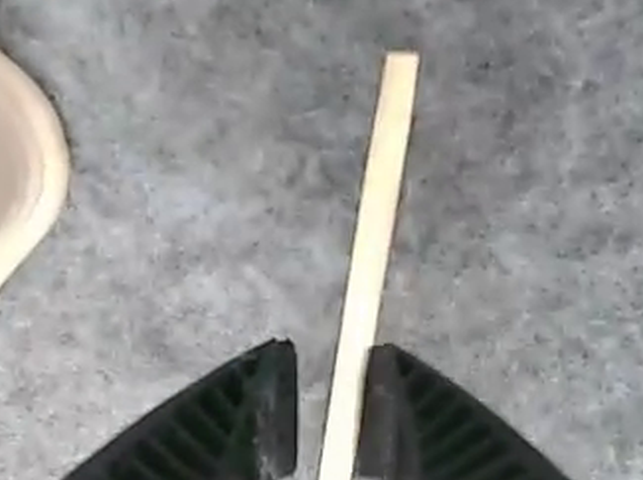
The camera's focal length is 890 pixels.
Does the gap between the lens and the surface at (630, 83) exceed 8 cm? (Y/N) Y
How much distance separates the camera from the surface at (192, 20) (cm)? ~13.5 cm
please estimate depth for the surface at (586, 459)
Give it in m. ~0.151 m
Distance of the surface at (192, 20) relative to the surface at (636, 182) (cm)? ~7.2 cm
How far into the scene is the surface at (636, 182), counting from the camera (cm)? ~13.4 cm
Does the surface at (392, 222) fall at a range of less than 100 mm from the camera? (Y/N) N
